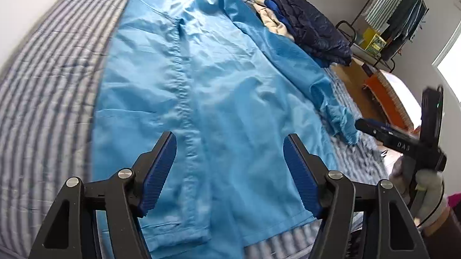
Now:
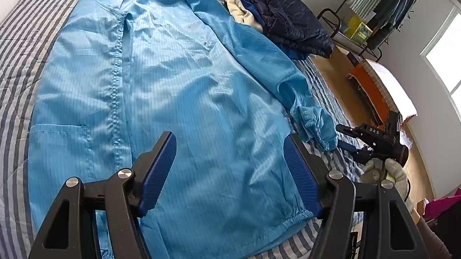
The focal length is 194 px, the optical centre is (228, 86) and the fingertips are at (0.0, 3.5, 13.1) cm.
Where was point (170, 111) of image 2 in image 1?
[229, 103]
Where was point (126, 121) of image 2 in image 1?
[195, 109]
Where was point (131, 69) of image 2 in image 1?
[191, 66]
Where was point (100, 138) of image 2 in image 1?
[170, 123]
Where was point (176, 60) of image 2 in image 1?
[226, 62]
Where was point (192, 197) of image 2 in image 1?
[251, 173]
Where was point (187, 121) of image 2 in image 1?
[242, 112]
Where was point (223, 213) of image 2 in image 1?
[276, 187]
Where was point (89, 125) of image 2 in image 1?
[159, 112]
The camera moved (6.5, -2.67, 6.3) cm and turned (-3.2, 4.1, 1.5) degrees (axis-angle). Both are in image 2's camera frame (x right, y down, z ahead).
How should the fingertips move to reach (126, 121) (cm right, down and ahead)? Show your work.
Match in image 1: (195, 109)
Lens distortion: too large to triangulate
Depth ≈ 23.6 cm
Right of the camera ≈ -13.9 cm
Down from the camera ≈ 4.8 cm
Offset = (right, down, depth) - fingertips = (-13.9, 4.8, 23.6) - (0.0, 3.5, 13.1) = (-13.9, 1.3, 10.5) cm
Between the fingers? no
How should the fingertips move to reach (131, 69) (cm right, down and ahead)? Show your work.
Match in image 1: (191, 66)
Lens distortion: too large to triangulate
Depth ≈ 29.9 cm
Right of the camera ≈ -16.5 cm
Down from the camera ≈ -2.9 cm
Offset = (right, down, depth) - fingertips = (-16.5, -2.9, 29.9) - (0.0, 3.5, 13.1) = (-16.5, -6.4, 16.8) cm
Between the fingers? no
